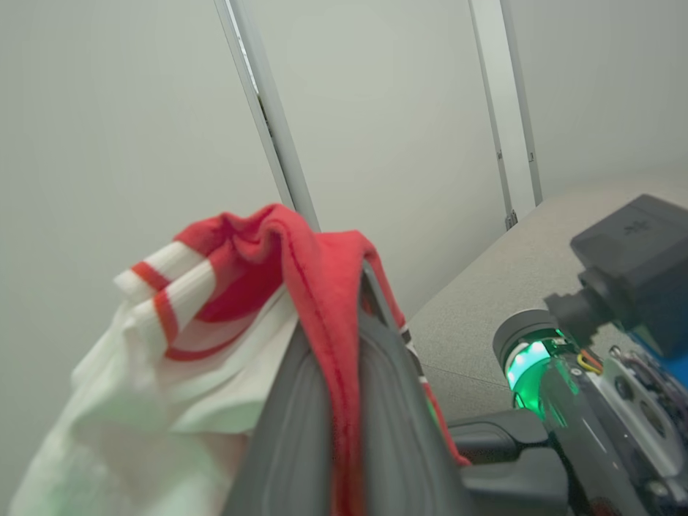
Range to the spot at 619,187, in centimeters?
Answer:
102.1 centimeters
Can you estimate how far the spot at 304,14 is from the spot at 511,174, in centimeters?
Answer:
102.7 centimeters
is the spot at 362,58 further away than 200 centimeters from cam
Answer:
no
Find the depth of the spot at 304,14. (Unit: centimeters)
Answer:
77.6 centimeters
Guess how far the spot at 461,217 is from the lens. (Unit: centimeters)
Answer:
128.3 centimeters
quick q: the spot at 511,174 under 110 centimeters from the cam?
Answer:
no
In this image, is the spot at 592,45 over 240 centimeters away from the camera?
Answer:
no
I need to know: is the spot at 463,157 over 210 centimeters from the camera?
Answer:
no
